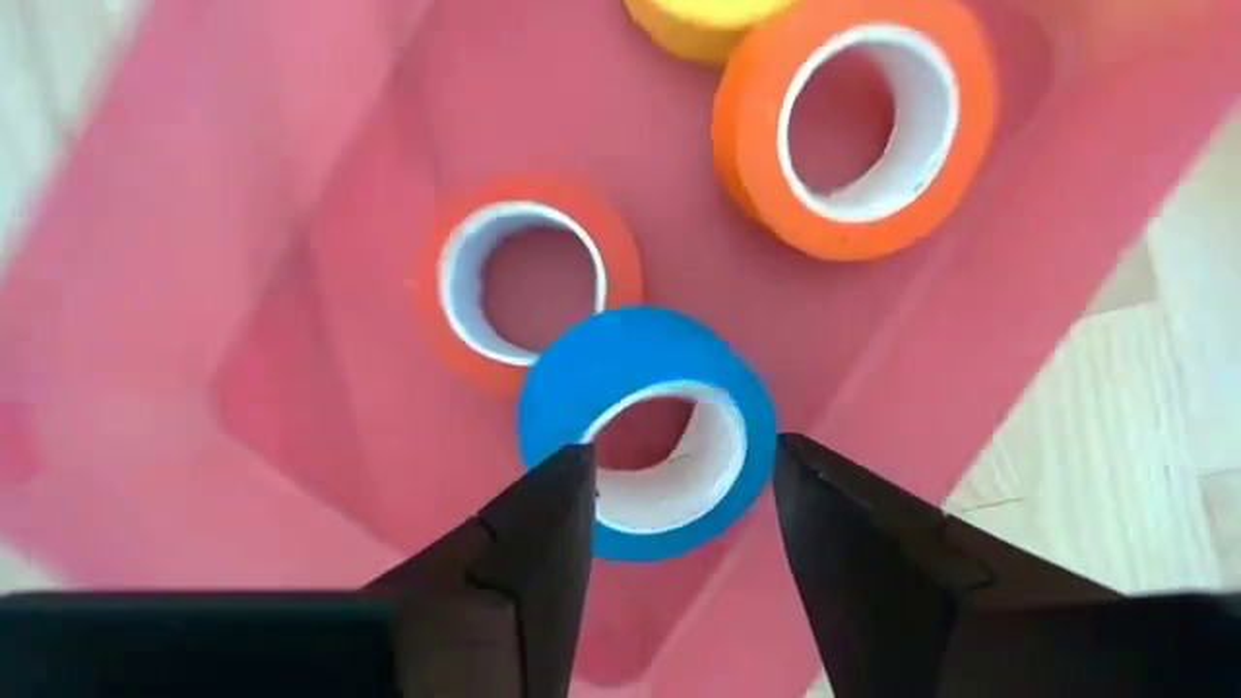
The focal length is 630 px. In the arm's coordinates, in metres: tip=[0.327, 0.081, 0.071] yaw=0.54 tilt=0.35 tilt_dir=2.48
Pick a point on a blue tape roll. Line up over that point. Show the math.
Blue tape roll: pixel (644, 431)
Going straight down, the gripper lands at: (693, 411)
Error right in the image: about -0.015 m
Error up in the image: about -0.007 m
Image right, in the arm's axes = (cos(yaw), sin(yaw)) = (cos(0.54), sin(0.54)) = (0.858, 0.514)
Image up, in the arm's axes = (-sin(yaw), cos(yaw)) = (-0.514, 0.858)
Move = error right * image right + error up * image up = -0.015 * (0.858, 0.514) + (-0.007) * (-0.514, 0.858) = (-0.009, -0.014) m
Target = tip + move = (0.327, 0.081) + (-0.009, -0.014) = (0.318, 0.067) m
Length of the move = sqrt((-0.009)^2 + (-0.014)^2) = 0.017 m
Lined up already (within 0.02 m)? 0.017 < 0.02, so yes
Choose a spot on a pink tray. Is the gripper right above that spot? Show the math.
Pink tray: pixel (235, 233)
Going straight down, the gripper lands at: (693, 411)
Error right in the image: about -0.146 m
Error up in the image: about 0.052 m
Image right, in the arm's axes = (cos(yaw), sin(yaw)) = (cos(0.54), sin(0.54)) = (0.858, 0.514)
Image up, in the arm's axes = (-sin(yaw), cos(yaw)) = (-0.514, 0.858)
Move = error right * image right + error up * image up = -0.146 * (0.858, 0.514) + 0.052 * (-0.514, 0.858) = (-0.152, -0.030) m
Target = tip + move = (0.327, 0.081) + (-0.152, -0.030) = (0.175, 0.051) m
Length of the move = sqrt((-0.152)^2 + (-0.030)^2) = 0.155 m
Lined up (within 0.02 m)? 0.155 >= 0.02, so no
